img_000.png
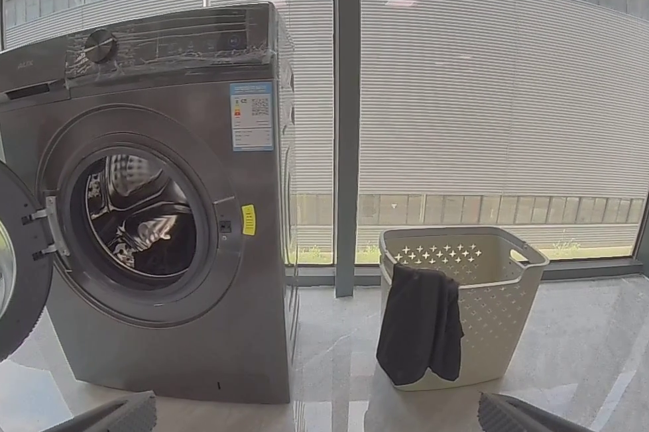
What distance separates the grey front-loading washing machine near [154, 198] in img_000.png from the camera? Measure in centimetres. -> approx. 69.1cm
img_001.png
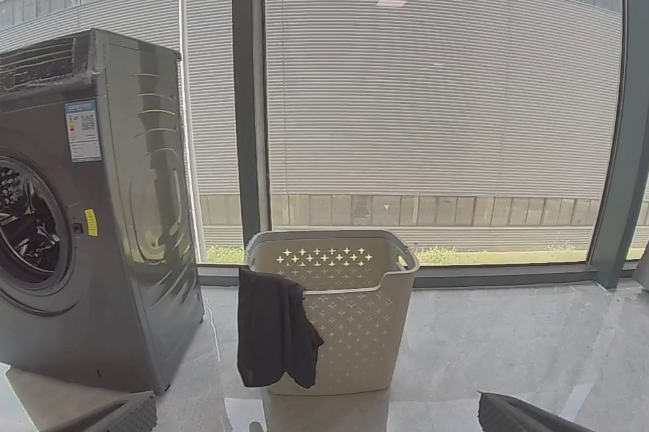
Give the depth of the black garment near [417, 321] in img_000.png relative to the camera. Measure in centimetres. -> approx. 66.4cm
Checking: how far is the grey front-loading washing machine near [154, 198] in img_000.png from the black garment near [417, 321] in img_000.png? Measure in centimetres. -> approx. 60.1cm
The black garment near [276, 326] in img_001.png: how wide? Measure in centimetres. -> approx. 16.2cm
